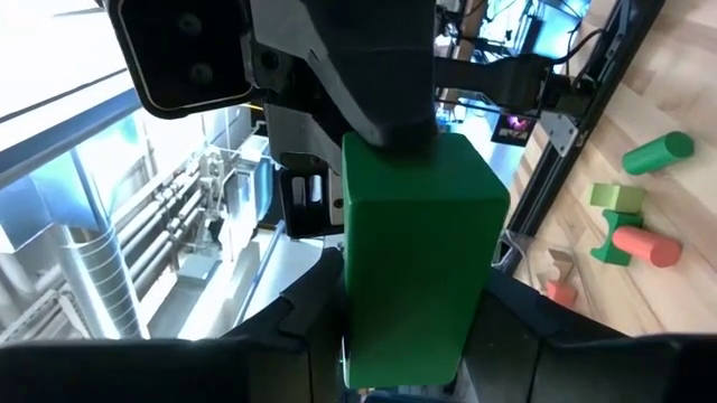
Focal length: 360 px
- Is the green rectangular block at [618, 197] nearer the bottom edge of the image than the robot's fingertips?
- no
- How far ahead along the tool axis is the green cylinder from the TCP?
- 26.2 centimetres
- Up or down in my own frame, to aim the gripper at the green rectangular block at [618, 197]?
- down
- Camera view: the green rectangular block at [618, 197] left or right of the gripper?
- right
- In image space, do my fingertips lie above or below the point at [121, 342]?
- above
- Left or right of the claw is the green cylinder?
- right
